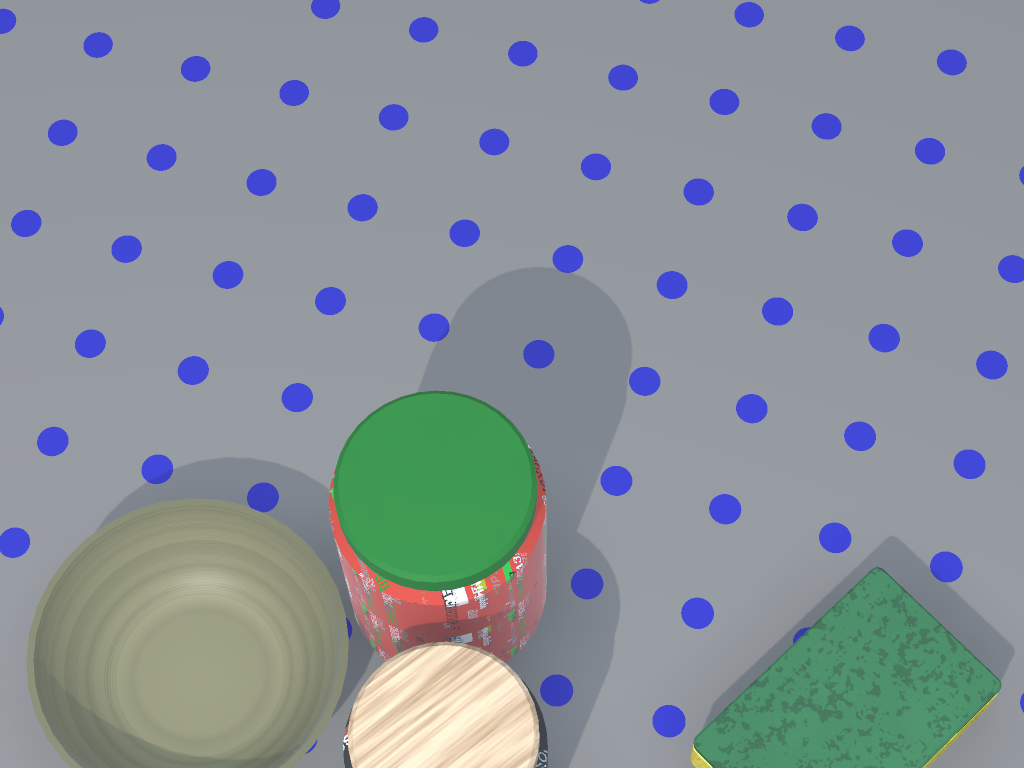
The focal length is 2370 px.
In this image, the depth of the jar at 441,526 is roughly 90.1 cm.
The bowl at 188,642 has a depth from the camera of 102.1 cm.
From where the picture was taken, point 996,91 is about 112.2 cm away.
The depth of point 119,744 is 99.7 cm.
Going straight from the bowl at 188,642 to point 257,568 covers 4.4 cm.
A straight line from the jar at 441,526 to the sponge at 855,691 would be 20.0 cm long.
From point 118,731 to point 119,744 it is 0.7 cm.
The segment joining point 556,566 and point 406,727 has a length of 16.1 cm.
